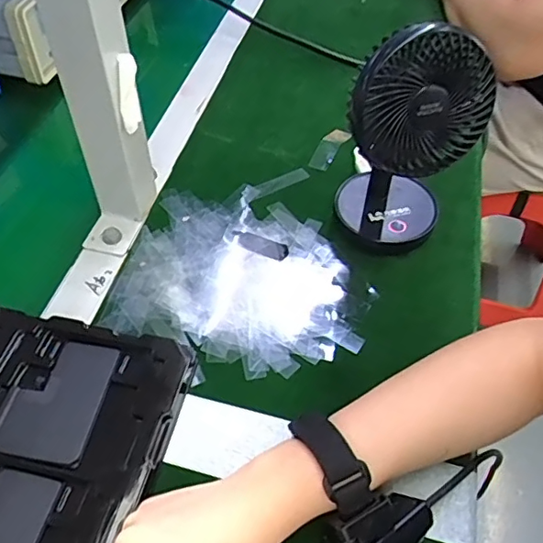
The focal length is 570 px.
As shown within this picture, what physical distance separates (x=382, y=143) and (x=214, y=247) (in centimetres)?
17.8

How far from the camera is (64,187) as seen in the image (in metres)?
0.775

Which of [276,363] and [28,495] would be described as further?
[276,363]

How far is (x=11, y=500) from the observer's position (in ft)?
1.182

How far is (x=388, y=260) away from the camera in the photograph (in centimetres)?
51.0

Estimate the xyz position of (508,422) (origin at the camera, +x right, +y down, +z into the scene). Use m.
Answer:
(0.158, 0.101, 0.377)

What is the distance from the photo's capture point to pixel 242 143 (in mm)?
628

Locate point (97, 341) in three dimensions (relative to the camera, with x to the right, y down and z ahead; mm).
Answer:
(-134, 54, 435)

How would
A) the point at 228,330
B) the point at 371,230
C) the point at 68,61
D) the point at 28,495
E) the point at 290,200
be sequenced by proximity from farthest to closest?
the point at 290,200
the point at 371,230
the point at 228,330
the point at 68,61
the point at 28,495

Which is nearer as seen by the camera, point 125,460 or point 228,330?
point 125,460

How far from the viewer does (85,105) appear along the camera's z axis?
432mm

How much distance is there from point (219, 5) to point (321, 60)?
168mm

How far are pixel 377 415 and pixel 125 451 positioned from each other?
0.169 meters

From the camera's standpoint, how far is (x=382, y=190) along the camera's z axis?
1.757ft

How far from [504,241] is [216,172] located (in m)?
1.616

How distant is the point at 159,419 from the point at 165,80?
772 mm

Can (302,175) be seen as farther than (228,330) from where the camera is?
Yes

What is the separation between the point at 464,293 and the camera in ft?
1.642

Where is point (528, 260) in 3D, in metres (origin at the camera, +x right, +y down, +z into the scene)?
(0.855, -0.038, 1.879)

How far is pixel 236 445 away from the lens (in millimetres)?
396

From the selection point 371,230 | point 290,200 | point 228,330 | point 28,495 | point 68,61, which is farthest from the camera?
point 290,200

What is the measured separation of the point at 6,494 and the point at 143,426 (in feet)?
0.306

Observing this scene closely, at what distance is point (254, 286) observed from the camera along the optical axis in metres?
0.485
